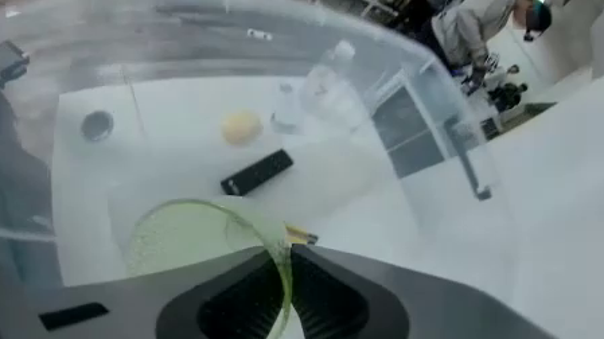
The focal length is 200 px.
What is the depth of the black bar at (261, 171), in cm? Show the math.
Physical size: about 15.6 cm
Edges: (223, 192), (290, 156)
Size in pixels = sqrt((290 - 223)^2 + (192 - 156)^2) = 76 px
Distance = focal length * physical size / size in pixels = 200 * 15.6 / 76 = 41.1 cm
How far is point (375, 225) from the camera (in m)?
0.47
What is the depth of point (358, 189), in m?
0.50
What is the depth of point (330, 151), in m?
0.51
